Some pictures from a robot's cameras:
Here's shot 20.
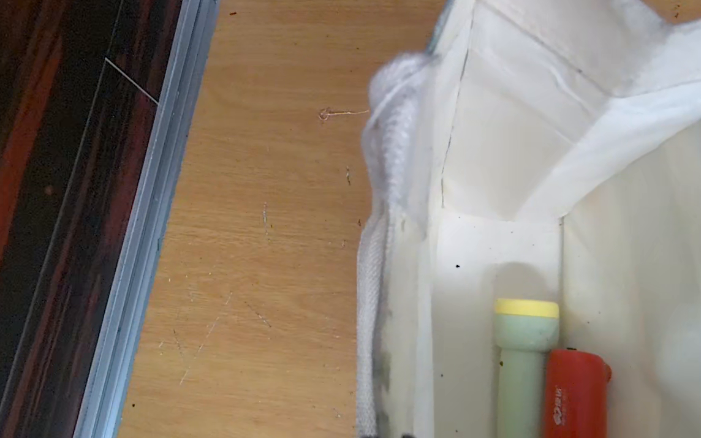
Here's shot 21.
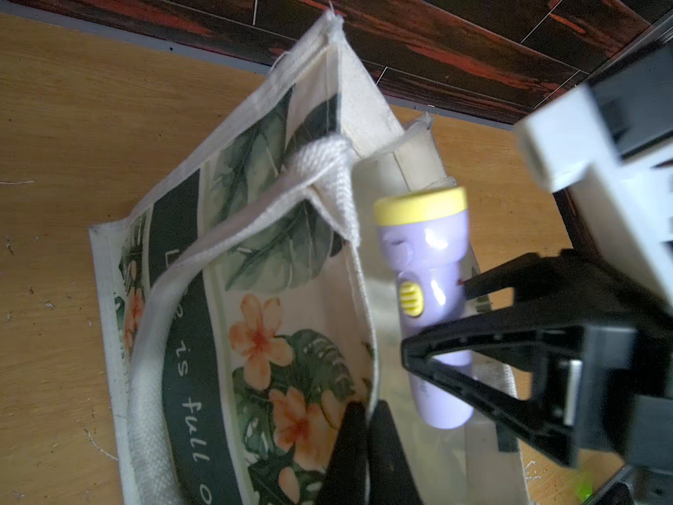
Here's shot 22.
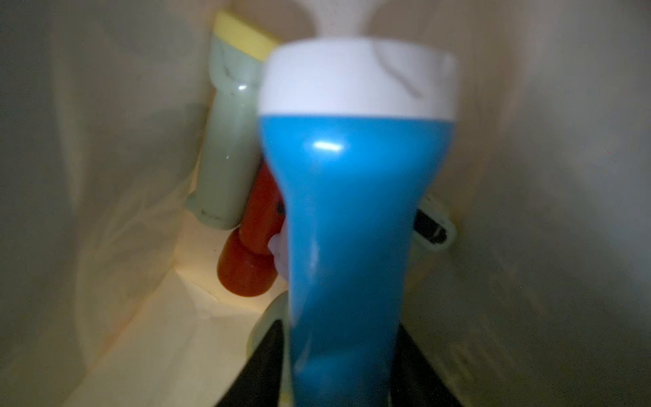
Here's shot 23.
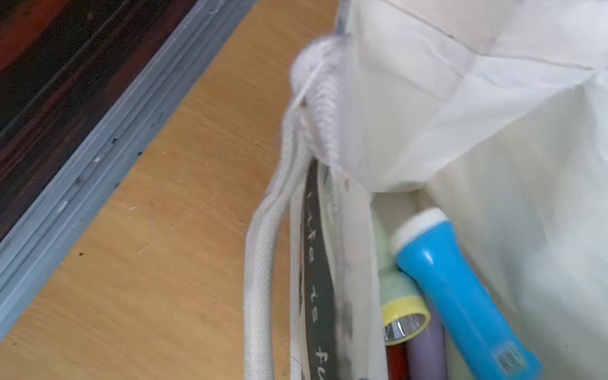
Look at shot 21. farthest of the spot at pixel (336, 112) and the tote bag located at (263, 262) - The tote bag located at (263, 262).
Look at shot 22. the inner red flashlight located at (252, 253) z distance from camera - 14.7 cm.
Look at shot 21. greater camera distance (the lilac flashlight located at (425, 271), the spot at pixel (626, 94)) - The lilac flashlight located at (425, 271).
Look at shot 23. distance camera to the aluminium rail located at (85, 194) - 39.4 cm.
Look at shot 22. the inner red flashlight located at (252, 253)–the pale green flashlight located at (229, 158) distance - 5.7 cm.
